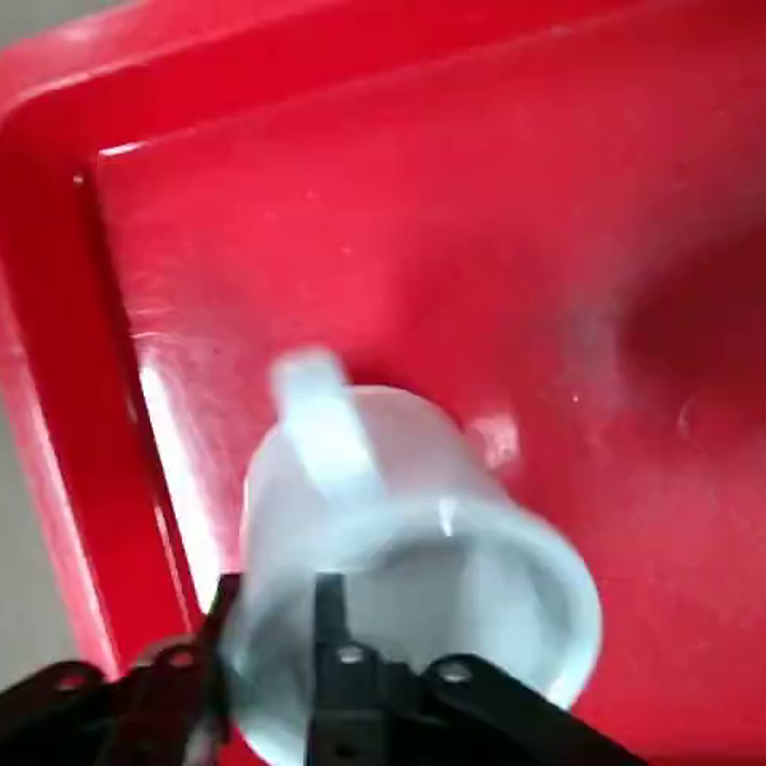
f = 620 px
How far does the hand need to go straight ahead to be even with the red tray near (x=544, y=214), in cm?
2.2 centimeters
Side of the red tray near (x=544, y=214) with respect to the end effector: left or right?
right
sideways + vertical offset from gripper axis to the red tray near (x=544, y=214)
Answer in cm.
7.0 centimeters right, 9.9 centimeters up
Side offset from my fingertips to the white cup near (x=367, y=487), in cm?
2.0 centimeters right
